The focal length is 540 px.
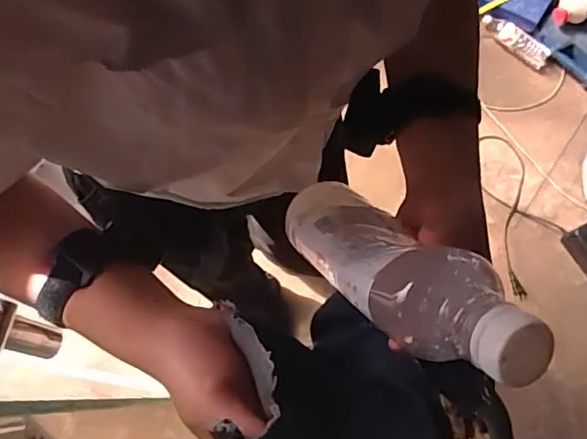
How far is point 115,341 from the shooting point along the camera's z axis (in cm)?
31.5

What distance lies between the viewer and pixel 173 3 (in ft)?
0.74

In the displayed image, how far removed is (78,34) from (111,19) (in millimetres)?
15

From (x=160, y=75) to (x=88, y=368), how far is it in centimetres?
129.7

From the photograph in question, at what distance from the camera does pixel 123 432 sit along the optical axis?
4.660 feet

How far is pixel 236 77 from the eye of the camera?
266 mm

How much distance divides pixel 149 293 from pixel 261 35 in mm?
170

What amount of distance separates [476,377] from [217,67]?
0.713 feet

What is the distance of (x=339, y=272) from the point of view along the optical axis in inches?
11.71

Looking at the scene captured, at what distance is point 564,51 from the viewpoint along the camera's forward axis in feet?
5.68

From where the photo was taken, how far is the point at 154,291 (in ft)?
1.08

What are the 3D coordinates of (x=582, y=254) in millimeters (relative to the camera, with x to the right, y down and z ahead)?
(771, 93, 1450)

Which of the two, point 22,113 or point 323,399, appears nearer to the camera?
point 22,113

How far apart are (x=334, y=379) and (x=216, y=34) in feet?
0.67

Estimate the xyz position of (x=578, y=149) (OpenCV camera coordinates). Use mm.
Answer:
(878, -218, 1665)

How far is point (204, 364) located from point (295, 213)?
15.6 centimetres

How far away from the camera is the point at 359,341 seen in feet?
1.08

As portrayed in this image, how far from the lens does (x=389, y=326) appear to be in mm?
278

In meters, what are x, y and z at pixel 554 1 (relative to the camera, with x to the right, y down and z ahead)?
(0.851, -0.716, 1.756)
